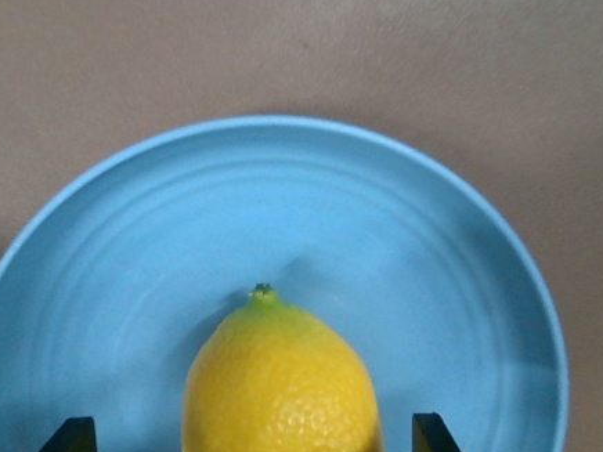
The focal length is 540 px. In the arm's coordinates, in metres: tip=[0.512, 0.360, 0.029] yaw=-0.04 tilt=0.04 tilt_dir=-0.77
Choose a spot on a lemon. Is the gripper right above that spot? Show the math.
Lemon: at (284, 425)
Where the gripper would land: (255, 422)
Offset right in the picture ~ 0.007 m
Offset up in the picture ~ 0.013 m
Picture right, in the arm's axes = (cos(yaw), sin(yaw)) = (cos(-0.04), sin(-0.04)) = (0.999, -0.040)
Picture up, in the arm's axes = (-sin(yaw), cos(yaw)) = (0.040, 0.999)
Move = offset right * picture right + offset up * picture up = 0.007 * (0.999, -0.040) + 0.013 * (0.040, 0.999) = (0.008, 0.013) m
Goal = tip + move = (0.512, 0.360) + (0.008, 0.013) = (0.520, 0.373) m
Distance to move = sqrt(0.008**2 + 0.013**2) = 0.015 m
Lined up (within 0.02 m)? 0.015 < 0.02, so yes
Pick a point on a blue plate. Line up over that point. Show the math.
Blue plate: at (96, 253)
Where the gripper would land: (255, 422)
Offset right in the picture ~ -0.049 m
Offset up in the picture ~ 0.052 m
Picture right, in the arm's axes = (cos(yaw), sin(yaw)) = (cos(-0.04), sin(-0.04)) = (0.999, -0.040)
Picture up, in the arm's axes = (-sin(yaw), cos(yaw)) = (0.040, 0.999)
Move = offset right * picture right + offset up * picture up = -0.049 * (0.999, -0.040) + 0.052 * (0.040, 0.999) = (-0.047, 0.054) m
Goal = tip + move = (0.512, 0.360) + (-0.047, 0.054) = (0.465, 0.414) m
Distance to move = sqrt((-0.047)**2 + 0.054**2) = 0.072 m
Lined up before the move (within 0.02 m)? 0.072 >= 0.02, so no
